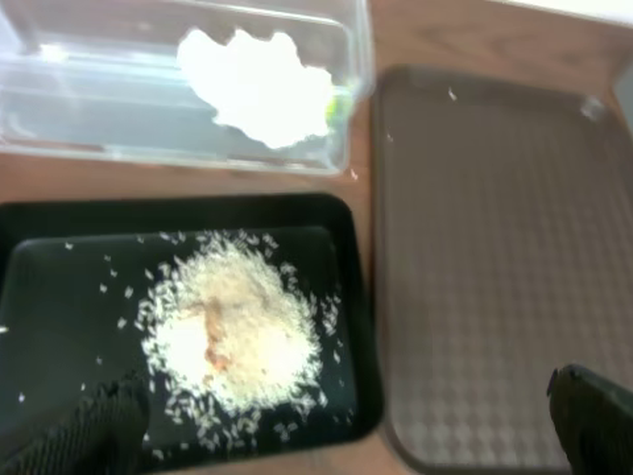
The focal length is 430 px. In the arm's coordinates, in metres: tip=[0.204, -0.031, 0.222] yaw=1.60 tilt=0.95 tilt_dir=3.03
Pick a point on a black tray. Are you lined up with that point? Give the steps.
Black tray: pixel (24, 281)
Where the gripper would land if lowered straight down: (279, 438)
Gap right in the image ≈ -0.194 m
Gap up in the image ≈ 0.101 m
Image right, in the arm's axes = (cos(yaw), sin(yaw)) = (cos(1.60), sin(1.60)) = (-0.029, 1.000)
Image up, in the arm's axes = (-sin(yaw), cos(yaw)) = (-1.000, -0.029)
Move = gap right × image right + gap up × image up = -0.194 × (-0.029, 1.000) + 0.101 × (-1.000, -0.029) = (-0.095, -0.197) m
Target = tip + move = (0.204, -0.031) + (-0.095, -0.197) = (0.109, -0.228) m
Length of the move = √((-0.095)² + (-0.197)²) = 0.219 m
Lined up (within 0.02 m)? 0.219 ≥ 0.02, so no
